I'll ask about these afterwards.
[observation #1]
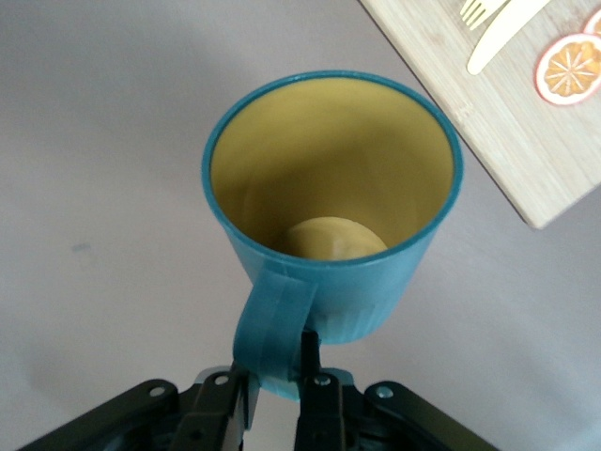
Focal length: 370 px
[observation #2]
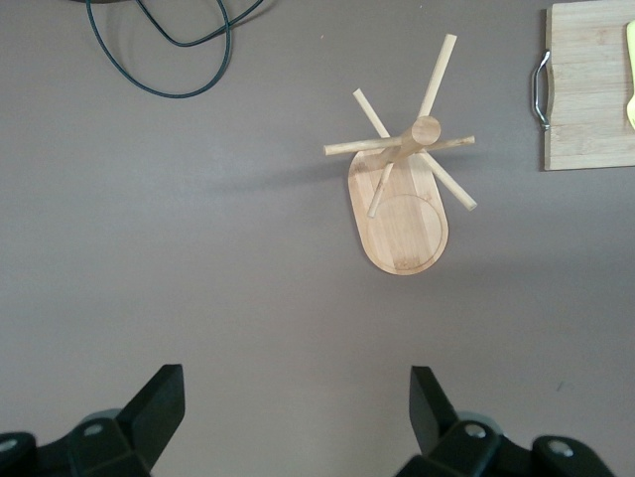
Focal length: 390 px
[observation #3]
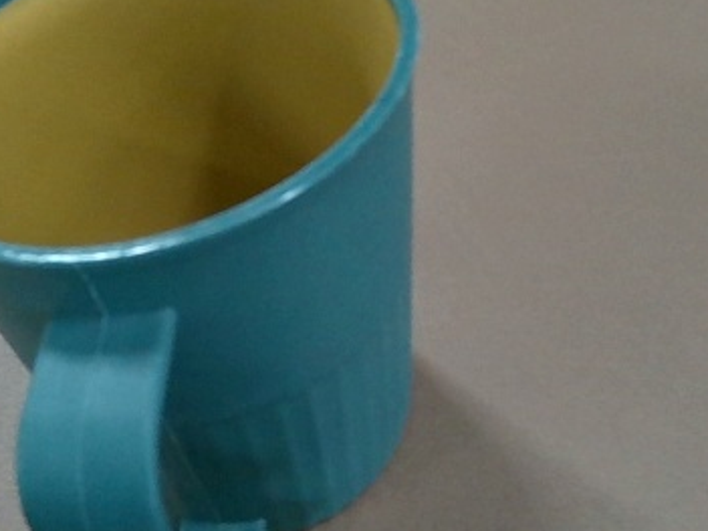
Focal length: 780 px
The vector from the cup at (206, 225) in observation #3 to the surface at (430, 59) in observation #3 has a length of 8.0 inches.
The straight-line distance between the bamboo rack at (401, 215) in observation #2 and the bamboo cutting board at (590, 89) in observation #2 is 13.2 inches.
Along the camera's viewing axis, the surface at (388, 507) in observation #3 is 6.7 inches out.
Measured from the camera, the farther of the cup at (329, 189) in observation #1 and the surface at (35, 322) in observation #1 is the surface at (35, 322) in observation #1.
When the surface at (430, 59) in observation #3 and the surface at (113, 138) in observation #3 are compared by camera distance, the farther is the surface at (430, 59) in observation #3.
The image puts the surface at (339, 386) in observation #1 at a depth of 4.6 inches.
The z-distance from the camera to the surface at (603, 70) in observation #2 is 22.3 inches.
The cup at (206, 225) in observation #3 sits 3.6 inches from the camera.
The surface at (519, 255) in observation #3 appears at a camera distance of 8.5 inches.
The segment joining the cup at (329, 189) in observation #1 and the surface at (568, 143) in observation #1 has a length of 11.4 inches.
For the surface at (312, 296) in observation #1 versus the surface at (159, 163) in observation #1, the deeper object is the surface at (159, 163) in observation #1.
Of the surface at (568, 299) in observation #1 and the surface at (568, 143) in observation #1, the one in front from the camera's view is the surface at (568, 143) in observation #1.
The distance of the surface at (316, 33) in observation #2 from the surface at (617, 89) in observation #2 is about 18.1 inches.
